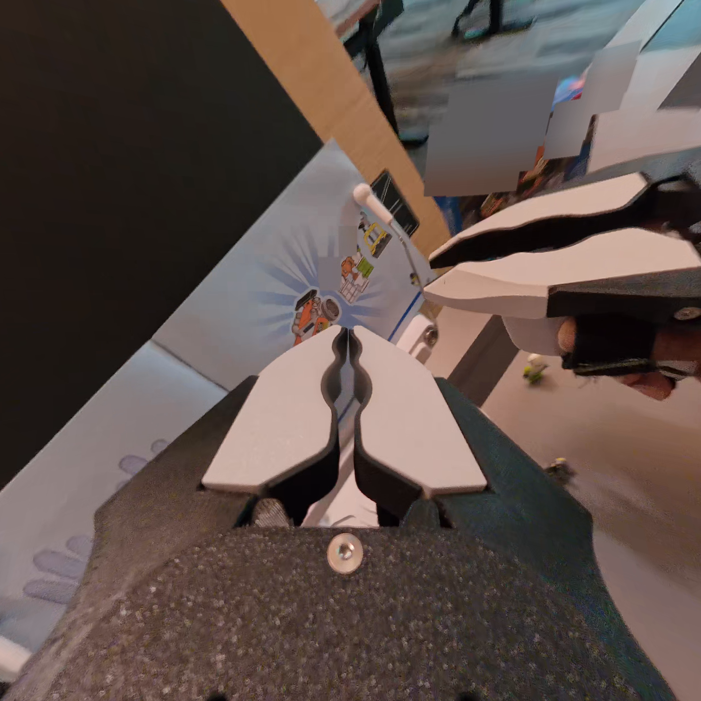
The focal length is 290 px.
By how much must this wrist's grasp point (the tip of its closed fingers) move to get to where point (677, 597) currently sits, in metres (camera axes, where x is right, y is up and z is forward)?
(0.226, -0.180, 0.059)

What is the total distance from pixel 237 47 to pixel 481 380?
1.060 feet

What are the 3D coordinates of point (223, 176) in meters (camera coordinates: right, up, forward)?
(-0.053, 0.074, 0.124)

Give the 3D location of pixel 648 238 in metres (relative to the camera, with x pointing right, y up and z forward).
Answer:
(0.107, 0.040, 0.105)

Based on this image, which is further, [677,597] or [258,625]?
[677,597]

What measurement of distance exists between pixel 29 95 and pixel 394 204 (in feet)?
0.500

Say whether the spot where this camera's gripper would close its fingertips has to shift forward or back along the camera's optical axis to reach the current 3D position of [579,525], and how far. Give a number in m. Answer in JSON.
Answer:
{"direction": "back", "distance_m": 0.086}

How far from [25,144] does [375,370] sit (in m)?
0.136

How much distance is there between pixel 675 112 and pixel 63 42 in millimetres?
681

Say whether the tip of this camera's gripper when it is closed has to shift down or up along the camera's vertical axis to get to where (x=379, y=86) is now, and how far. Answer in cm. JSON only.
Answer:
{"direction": "up", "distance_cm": 161.4}

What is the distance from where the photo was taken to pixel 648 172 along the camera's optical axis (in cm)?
12.7

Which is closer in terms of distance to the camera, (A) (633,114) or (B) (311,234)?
(B) (311,234)

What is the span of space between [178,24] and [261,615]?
18.2 cm

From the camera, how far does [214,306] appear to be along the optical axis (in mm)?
128

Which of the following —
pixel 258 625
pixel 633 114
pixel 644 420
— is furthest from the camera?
pixel 633 114

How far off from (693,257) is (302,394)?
13.1 centimetres

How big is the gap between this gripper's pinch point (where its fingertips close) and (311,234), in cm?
5.2

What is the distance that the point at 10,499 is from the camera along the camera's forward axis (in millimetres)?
105

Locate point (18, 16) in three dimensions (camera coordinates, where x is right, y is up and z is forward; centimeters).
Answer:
(-10.3, 10.4, 9.1)

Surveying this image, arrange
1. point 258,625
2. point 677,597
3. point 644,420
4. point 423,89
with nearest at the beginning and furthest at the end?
1. point 258,625
2. point 677,597
3. point 644,420
4. point 423,89

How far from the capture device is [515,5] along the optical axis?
93.59 inches

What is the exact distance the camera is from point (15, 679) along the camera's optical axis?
0.112 m

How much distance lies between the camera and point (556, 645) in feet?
0.132

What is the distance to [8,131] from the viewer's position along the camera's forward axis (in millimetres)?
93

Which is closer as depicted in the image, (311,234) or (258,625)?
(258,625)

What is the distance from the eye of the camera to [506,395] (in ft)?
1.017

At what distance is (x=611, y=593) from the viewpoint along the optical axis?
21.5cm
